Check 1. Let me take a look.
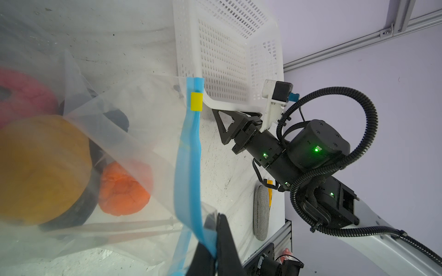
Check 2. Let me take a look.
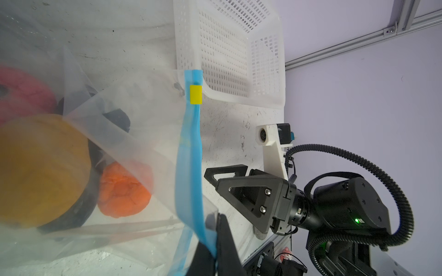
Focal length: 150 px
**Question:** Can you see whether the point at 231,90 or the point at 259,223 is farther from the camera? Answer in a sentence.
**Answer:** The point at 231,90 is further.

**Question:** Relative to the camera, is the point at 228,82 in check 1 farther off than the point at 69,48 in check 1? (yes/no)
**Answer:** Yes.

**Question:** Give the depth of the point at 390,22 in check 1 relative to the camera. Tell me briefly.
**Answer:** Roughly 53.2 cm from the viewpoint.

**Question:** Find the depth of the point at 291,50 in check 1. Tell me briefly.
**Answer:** Estimated at 68.5 cm.

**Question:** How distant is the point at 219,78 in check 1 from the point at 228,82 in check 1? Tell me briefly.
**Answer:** Roughly 3.8 cm in a straight line.

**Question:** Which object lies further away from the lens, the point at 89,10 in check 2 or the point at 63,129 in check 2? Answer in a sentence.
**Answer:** I'd go with the point at 89,10 in check 2.

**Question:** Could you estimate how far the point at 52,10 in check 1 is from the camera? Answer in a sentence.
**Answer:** It's 19.6 cm away.

